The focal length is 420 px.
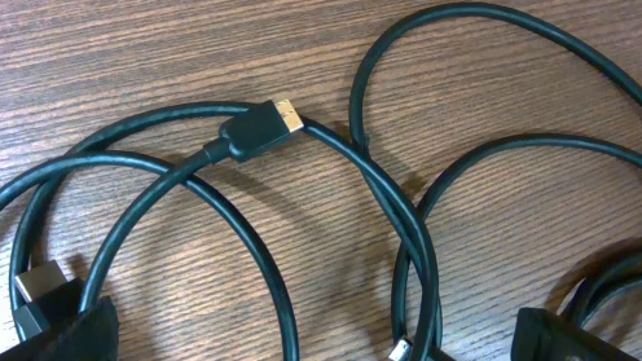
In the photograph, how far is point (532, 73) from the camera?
18.9cm

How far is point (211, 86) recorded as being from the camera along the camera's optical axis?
0.165 metres

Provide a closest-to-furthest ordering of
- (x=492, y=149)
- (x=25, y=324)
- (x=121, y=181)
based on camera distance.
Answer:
(x=25, y=324)
(x=121, y=181)
(x=492, y=149)

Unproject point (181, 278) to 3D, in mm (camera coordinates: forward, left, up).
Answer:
(158, 52, -37)

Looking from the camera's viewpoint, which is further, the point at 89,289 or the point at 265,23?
the point at 265,23

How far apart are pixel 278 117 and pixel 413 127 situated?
61 mm

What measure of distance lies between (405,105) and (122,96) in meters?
0.114

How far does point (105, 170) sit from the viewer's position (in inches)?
6.16

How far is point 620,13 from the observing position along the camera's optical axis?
20.0 centimetres

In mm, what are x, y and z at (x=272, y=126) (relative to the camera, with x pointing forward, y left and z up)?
(149, 17, 19)

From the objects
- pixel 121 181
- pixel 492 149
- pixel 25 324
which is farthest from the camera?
pixel 492 149

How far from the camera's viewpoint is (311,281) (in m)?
0.166

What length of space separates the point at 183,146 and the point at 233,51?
43 mm

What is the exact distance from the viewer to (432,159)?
0.178 m

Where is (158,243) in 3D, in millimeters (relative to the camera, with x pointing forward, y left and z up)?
(158, 61, -24)

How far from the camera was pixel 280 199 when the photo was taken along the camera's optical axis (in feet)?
0.547

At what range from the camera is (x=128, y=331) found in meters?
0.154

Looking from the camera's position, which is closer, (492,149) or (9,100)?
(9,100)

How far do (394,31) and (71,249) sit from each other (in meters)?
0.152

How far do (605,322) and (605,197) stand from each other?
56 millimetres

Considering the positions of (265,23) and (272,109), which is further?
(265,23)

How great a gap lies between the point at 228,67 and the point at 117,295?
0.096m

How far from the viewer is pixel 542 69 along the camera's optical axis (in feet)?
0.625
